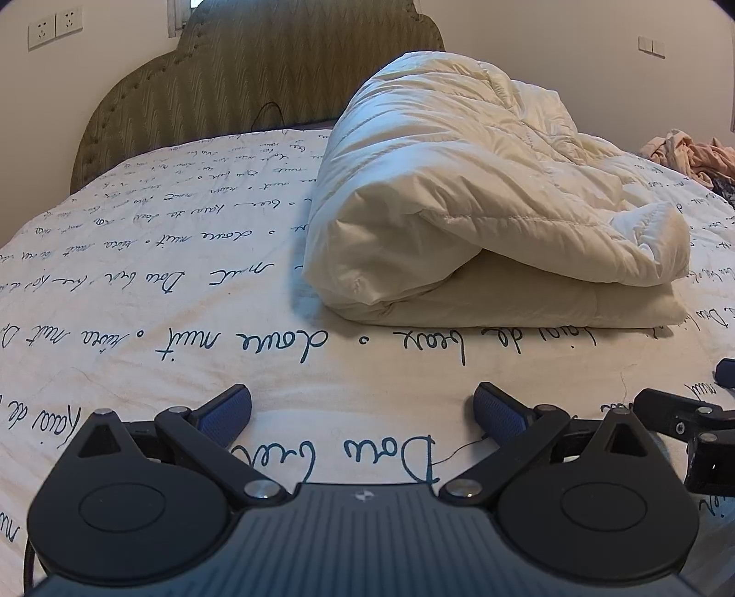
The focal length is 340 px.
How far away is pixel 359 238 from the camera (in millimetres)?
166

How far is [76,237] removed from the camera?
0.956 ft

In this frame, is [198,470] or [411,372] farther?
[411,372]

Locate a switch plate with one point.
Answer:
[647,47]

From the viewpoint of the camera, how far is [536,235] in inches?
6.13

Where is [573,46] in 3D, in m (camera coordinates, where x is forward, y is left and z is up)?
(1.277, -1.225, 1.508)

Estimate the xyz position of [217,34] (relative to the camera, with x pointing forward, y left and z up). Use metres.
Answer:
(0.729, 0.443, 0.823)

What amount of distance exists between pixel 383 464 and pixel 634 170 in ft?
1.14

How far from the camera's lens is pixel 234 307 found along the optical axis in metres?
0.21

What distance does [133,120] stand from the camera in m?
0.69

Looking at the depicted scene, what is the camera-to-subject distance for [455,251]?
0.17 meters

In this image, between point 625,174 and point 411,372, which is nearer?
point 411,372

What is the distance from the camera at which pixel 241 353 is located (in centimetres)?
18.1

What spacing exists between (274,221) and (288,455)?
0.22 meters

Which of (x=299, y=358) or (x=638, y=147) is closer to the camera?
(x=299, y=358)

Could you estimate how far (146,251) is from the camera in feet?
0.85

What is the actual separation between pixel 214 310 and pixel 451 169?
163 millimetres

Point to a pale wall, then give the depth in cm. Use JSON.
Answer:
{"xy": [551, 55], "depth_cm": 140.3}

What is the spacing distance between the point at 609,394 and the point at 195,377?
0.23 m
